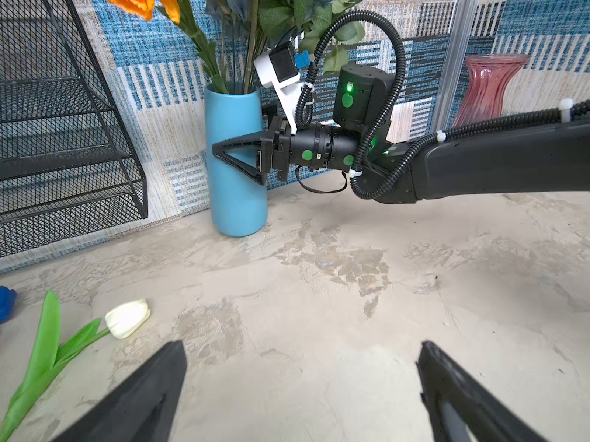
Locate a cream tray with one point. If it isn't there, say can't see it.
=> can't see it
Any blue vase in view? (Y/N)
=> Y
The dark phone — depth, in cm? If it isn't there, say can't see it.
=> can't see it
